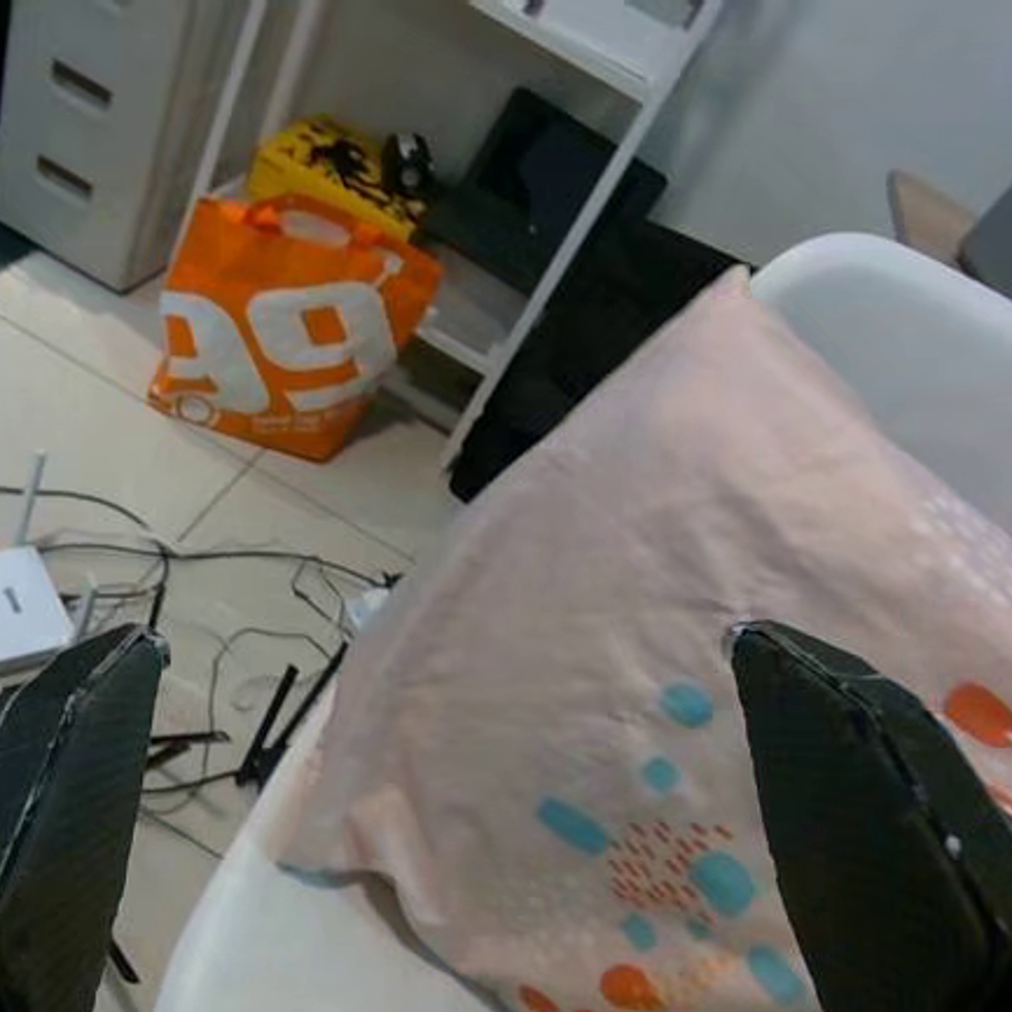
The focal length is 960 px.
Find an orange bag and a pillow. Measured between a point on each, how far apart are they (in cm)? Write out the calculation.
Orange bag: pixel (290, 305), depth: about 128.7 cm
Pillow: pixel (534, 753), depth: about 48.1 cm
Offset in the image plane: about 48.4 cm
Depth offset = 128.7 - 48.1 = 80.6 cm
Distance = sqrt(offset in the image plane^2 + depth offset^2) = sqrt(48.4^2 + 80.6^2) = 94.0 cm
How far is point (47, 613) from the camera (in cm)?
105.9
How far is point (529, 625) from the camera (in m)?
0.475
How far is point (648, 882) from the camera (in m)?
0.468
